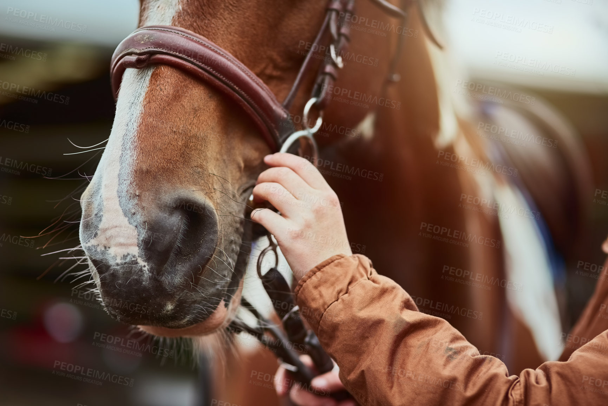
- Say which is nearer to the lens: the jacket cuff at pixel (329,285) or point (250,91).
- The jacket cuff at pixel (329,285)
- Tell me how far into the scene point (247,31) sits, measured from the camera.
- 78.5 cm
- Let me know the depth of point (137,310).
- 67.3 cm
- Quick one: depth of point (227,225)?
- 73.6 cm
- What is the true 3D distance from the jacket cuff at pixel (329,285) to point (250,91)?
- 30.9 cm
